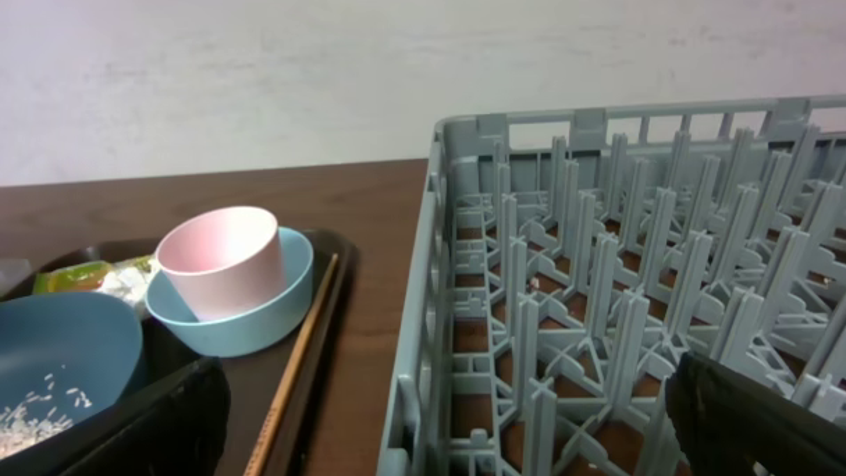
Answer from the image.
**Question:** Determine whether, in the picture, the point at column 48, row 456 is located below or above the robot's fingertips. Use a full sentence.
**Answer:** In the picture, the point at column 48, row 456 is below the robot's fingertips.

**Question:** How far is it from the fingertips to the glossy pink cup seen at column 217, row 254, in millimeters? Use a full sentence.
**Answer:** From the fingertips, the distance to the glossy pink cup seen at column 217, row 254 comes to 279 millimeters.

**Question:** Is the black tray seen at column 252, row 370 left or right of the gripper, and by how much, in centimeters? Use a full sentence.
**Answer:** The lateral move that lines the hand up with the black tray seen at column 252, row 370 is 13.0 centimeters to the left.

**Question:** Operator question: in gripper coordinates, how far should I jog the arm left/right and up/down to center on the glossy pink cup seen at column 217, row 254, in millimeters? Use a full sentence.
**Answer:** The alignment correction needed for the glossy pink cup seen at column 217, row 254 in the gripper's own frame is 162 millimeters to the left and 79 millimeters down.

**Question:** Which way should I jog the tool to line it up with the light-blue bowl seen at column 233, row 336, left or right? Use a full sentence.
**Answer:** To center on the light-blue bowl seen at column 233, row 336, the arm must translate left.

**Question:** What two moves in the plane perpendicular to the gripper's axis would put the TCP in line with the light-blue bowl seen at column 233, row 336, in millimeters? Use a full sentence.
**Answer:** Aligning the claw with the light-blue bowl seen at column 233, row 336 in gripper coordinates takes 137 millimeters to the left and 115 millimeters down.

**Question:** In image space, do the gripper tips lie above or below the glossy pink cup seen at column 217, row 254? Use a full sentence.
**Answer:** In the frame, the gripper tips are below the glossy pink cup seen at column 217, row 254.

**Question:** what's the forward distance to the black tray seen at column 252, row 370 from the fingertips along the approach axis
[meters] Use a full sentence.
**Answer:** The along-axis distance from the fingertips to the black tray seen at column 252, row 370 works out to 0.167 meters.

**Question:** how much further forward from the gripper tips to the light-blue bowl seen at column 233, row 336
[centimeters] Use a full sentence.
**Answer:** Measured along the approach axis, the fingertips are short of the light-blue bowl seen at column 233, row 336 by 16.6 centimeters.

